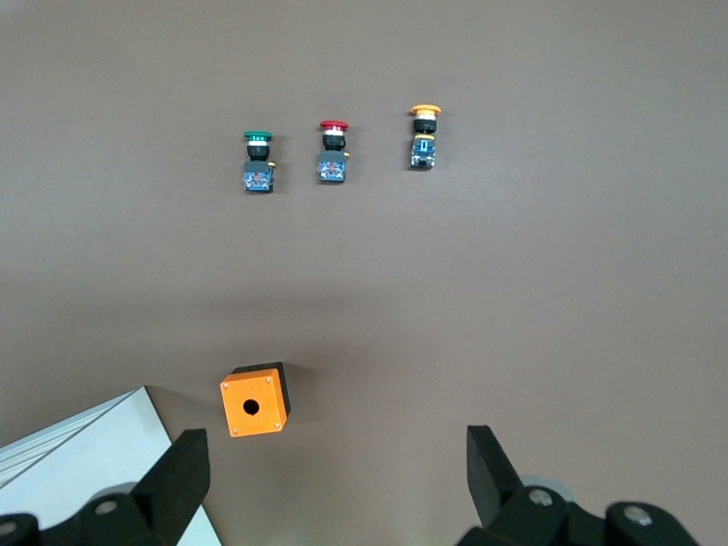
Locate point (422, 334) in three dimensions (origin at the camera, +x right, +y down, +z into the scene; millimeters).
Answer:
(80, 86, 631)

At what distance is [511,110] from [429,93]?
0.370ft

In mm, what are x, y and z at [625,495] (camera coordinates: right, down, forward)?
(386, 330, 651)

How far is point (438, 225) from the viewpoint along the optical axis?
612mm

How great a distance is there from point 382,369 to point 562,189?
35.5 cm

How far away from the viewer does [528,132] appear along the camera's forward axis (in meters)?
0.59

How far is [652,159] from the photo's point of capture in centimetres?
59.2

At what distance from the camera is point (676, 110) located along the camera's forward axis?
1.915 ft

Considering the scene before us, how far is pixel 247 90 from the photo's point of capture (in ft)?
1.96

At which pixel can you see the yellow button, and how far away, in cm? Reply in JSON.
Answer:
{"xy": [424, 137], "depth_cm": 56.9}

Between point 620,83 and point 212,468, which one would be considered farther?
point 212,468

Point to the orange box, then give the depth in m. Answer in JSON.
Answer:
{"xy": [253, 399], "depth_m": 0.582}

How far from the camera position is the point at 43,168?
0.62m

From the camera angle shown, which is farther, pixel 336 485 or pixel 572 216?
pixel 336 485

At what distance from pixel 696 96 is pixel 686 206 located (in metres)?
0.14

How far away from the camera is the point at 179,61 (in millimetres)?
595

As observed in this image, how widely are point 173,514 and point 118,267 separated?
23.48 inches

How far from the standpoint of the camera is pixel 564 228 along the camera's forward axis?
60.7 cm
